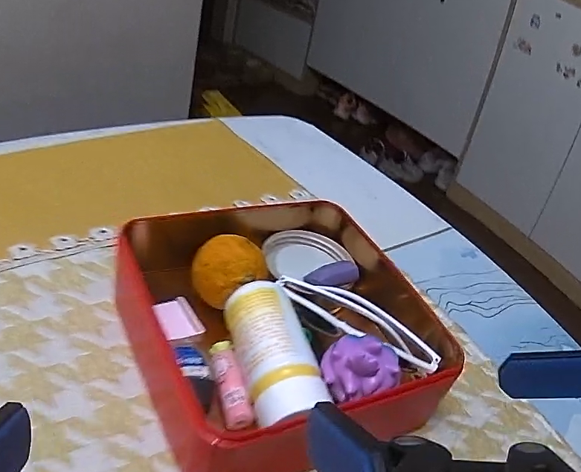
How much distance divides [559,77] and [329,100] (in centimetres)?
130.9

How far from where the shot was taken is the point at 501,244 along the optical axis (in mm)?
2141

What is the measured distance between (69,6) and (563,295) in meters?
1.93

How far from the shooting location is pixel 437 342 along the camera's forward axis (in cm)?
36.7

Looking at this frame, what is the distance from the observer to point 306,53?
2.81m

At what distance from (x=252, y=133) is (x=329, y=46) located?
7.113 ft

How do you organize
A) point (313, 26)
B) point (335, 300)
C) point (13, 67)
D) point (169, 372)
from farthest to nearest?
point (313, 26) → point (13, 67) → point (335, 300) → point (169, 372)

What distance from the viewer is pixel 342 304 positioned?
387 millimetres

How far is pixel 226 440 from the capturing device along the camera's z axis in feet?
0.85

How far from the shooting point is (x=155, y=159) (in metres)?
0.57

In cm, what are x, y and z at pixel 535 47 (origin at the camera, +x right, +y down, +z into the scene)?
(95.2, -70.5, 187.4)

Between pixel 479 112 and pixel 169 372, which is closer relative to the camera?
pixel 169 372

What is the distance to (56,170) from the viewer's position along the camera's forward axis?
0.51 m

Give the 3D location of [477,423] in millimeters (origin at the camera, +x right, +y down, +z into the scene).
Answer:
(145, 134, 385)

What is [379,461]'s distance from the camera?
0.10 metres

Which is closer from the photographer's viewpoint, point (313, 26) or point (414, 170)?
point (414, 170)

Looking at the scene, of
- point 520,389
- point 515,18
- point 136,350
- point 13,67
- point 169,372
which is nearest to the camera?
point 520,389

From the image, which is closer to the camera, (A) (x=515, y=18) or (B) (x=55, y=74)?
(B) (x=55, y=74)

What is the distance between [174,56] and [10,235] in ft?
3.58

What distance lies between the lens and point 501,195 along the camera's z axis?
2.15m

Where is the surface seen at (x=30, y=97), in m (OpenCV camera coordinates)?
(-0.598, -0.338, 1.183)

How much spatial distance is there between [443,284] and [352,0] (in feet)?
7.42

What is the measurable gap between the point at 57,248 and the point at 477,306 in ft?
1.25
